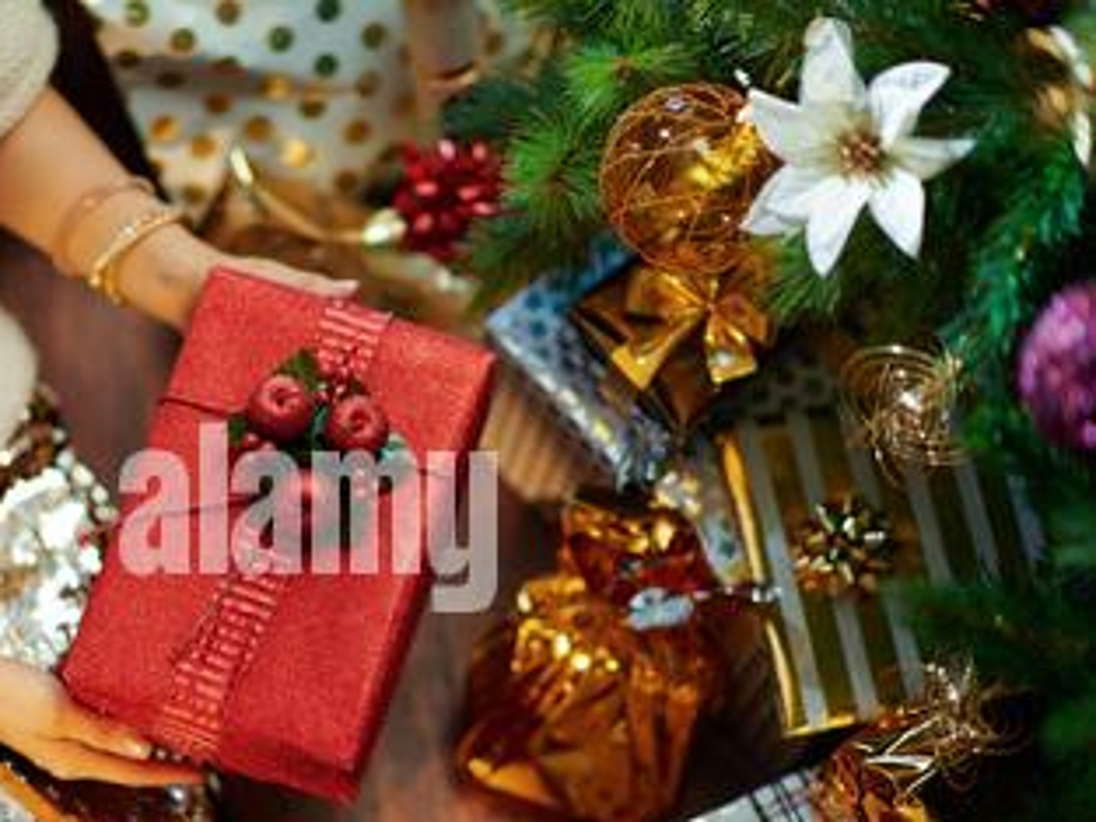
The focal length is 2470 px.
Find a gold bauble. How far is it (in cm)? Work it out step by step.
Position in the image: (684, 176)
Opposite edges: (677, 271), (691, 85)
Size in the image = √((691 - 677)² + (271 - 85)²) = 187 px
True size ≈ 9.6 cm
Distance = focal length × true size / size in the image = 2470 × 9.6 / 187 = 126.8 cm
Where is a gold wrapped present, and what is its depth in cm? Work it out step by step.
Position in the image: (852, 547)
Opposite edges: (803, 355), (894, 704)
Size in the image = √((894 - 803)² + (704 - 355)²) = 361 px
True size ≈ 21.8 cm
Distance = focal length × true size / size in the image = 2470 × 21.8 / 361 = 149.2 cm
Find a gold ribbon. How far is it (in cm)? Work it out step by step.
Position in the image: (691, 316)
Opposite edges: (611, 355), (765, 313)
Size in the image = √((765 - 611)² + (355 - 313)²) = 160 px
True size ≈ 9.4 cm
Distance = focal length × true size / size in the image = 2470 × 9.4 / 160 = 145.1 cm
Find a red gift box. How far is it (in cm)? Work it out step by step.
Position in the image: (246, 620)
Opposite edges: (211, 760), (351, 306)
Size in the image = √((351 - 211)² + (760 - 306)²) = 475 px
True size ≈ 24.9 cm
Distance = focal length × true size / size in the image = 2470 × 24.9 / 475 = 129.5 cm
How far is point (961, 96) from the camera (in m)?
1.167
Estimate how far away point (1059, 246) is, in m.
1.134
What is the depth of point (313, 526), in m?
1.279
